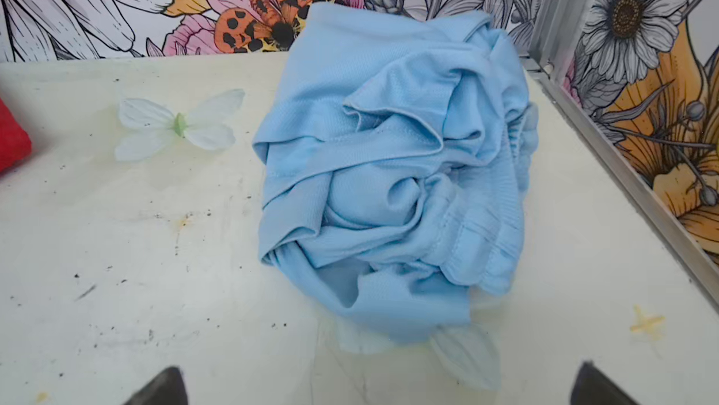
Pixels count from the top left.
> Which side of the fingers is the white paper butterfly at (156, 124) on, and how far over?
left by 18.0 cm
> Which side of the fingers is the cloth at (398, 139) on, and how far over?
right by 1.2 cm
> In the wrist cam view, is the cloth at (398, 139) up or down from where the gripper points, and by how much?
up by 1.1 cm
> How much reach is still needed along the approach axis to get level with the cloth at (398, 139)?
~11.8 cm
